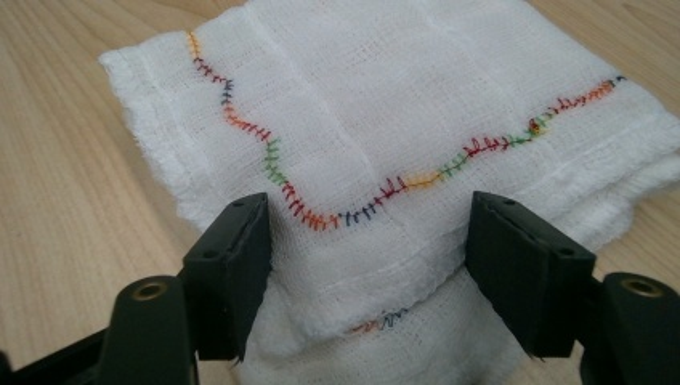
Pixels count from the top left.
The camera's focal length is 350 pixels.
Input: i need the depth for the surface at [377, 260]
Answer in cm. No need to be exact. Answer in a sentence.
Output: As far as I can tell, the surface at [377, 260] is 9cm from the camera.
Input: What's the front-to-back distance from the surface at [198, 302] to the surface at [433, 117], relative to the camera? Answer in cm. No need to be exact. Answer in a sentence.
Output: The range offset of the surface at [433, 117] beyond the surface at [198, 302] is 4cm.
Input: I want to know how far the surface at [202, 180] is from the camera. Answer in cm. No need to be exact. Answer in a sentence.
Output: The surface at [202, 180] lies at roughly 10cm from the camera.
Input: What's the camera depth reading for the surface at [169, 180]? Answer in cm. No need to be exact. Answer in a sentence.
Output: In camera coordinates, the surface at [169, 180] has a depth of 10cm.
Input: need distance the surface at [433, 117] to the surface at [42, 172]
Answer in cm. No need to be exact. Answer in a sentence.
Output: In the real scene, the surface at [433, 117] and the surface at [42, 172] are separated by 14cm, point to point.
